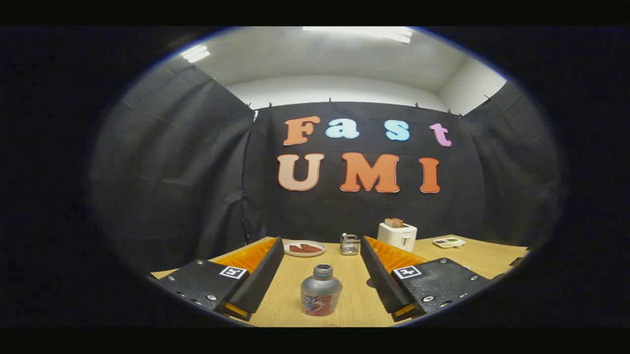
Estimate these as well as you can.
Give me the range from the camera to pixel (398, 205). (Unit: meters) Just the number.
0.848
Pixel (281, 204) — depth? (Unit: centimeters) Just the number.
102.4
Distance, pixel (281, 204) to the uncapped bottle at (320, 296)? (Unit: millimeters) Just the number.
861
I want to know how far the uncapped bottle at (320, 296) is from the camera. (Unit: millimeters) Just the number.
201
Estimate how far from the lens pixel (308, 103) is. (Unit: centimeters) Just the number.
110.9
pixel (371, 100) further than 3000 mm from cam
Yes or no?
No.
